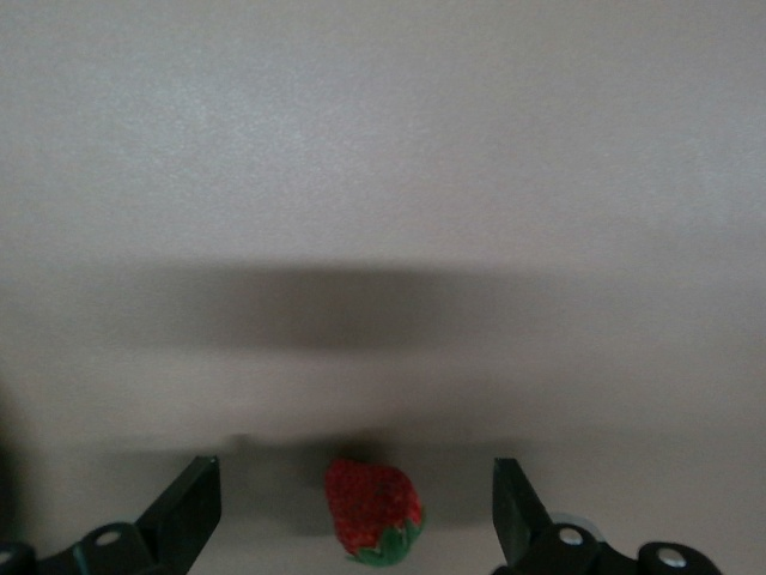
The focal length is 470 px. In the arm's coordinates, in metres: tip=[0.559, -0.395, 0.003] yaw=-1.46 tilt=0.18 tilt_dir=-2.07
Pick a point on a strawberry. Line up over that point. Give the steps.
Strawberry: pixel (376, 508)
Where the gripper would land: (357, 468)
Error right in the picture ≈ 0.005 m
Error up in the picture ≈ -0.005 m
Picture right, in the arm's axes = (cos(yaw), sin(yaw)) = (cos(-1.46), sin(-1.46)) = (0.111, -0.994)
Picture up, in the arm's axes = (-sin(yaw), cos(yaw)) = (0.994, 0.111)
Move = error right · picture right + error up · picture up = 0.005 · (0.111, -0.994) + (-0.005) · (0.994, 0.111) = (-0.004, -0.006) m
Goal = tip + move = (0.559, -0.395) + (-0.004, -0.006) = (0.555, -0.401) m
Distance to move = √((-0.004)² + (-0.006)²) = 0.007 m
Already lined up (within 0.02 m)? 0.007 < 0.02, so yes
